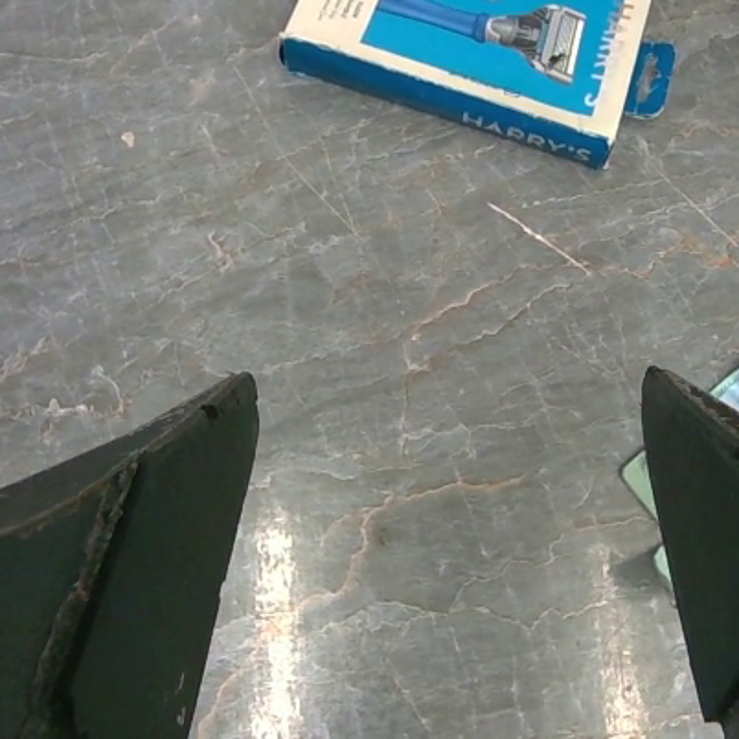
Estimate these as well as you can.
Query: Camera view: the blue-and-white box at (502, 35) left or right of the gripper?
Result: Right.
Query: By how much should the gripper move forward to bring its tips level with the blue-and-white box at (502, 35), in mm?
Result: 291 mm.
